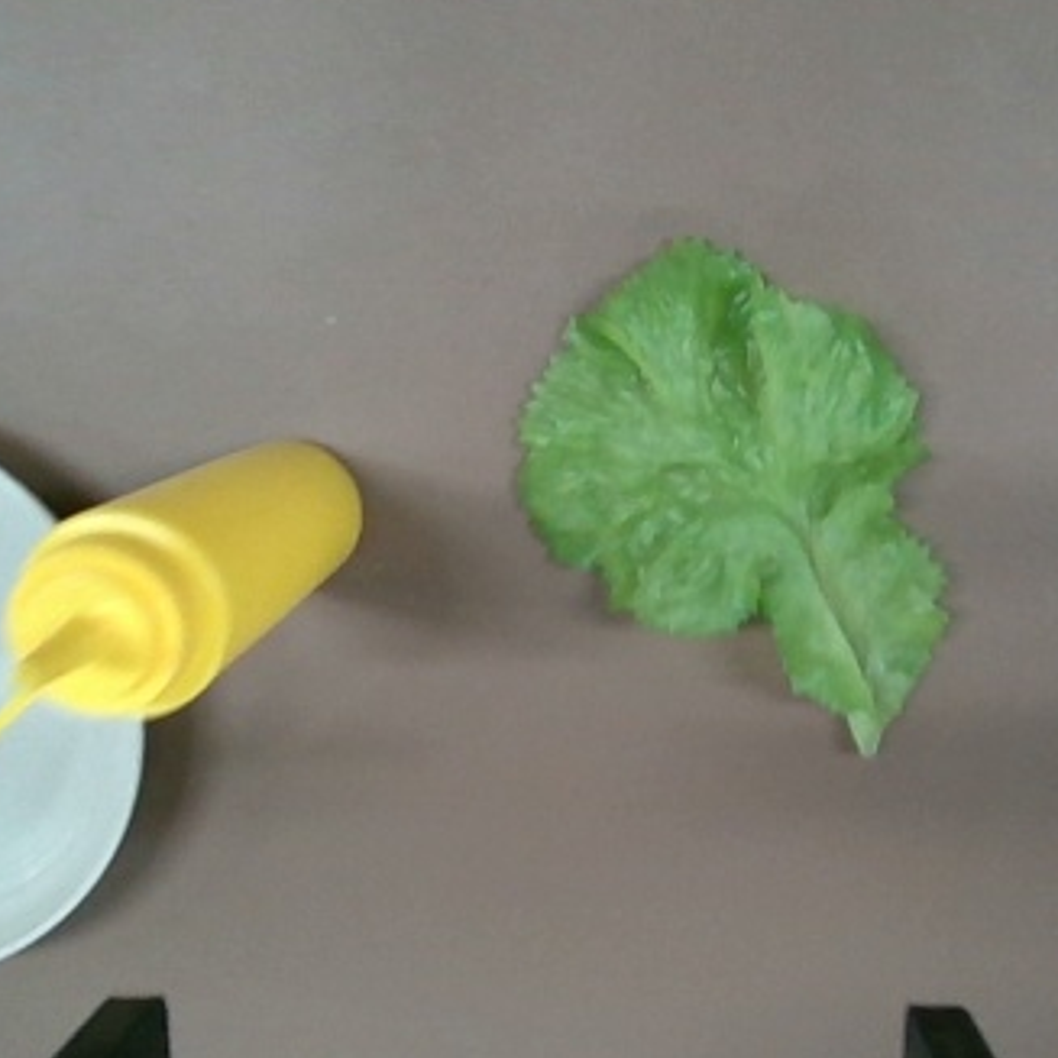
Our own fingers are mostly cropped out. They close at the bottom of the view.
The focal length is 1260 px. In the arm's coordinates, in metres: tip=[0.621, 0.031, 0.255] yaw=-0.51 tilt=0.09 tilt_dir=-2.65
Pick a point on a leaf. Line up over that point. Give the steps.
Leaf: at (719, 425)
Going straight down, the gripper lands at: (625, 613)
Gap right in the image ≈ 0.031 m
Gap up in the image ≈ 0.063 m
Image right, in the arm's axes = (cos(yaw), sin(yaw)) = (cos(-0.51), sin(-0.51)) = (0.873, -0.488)
Image up, in the arm's axes = (-sin(yaw), cos(yaw)) = (0.488, 0.873)
Move = gap right × image right + gap up × image up = 0.031 × (0.873, -0.488) + 0.063 × (0.488, 0.873) = (0.058, 0.040) m
New position = tip + move = (0.621, 0.031) + (0.058, 0.040) = (0.679, 0.071) m
Length of the move = √(0.058² + 0.040²) = 0.070 m
Lined up before the move (within 0.02 m)? 0.070 ≥ 0.02, so no
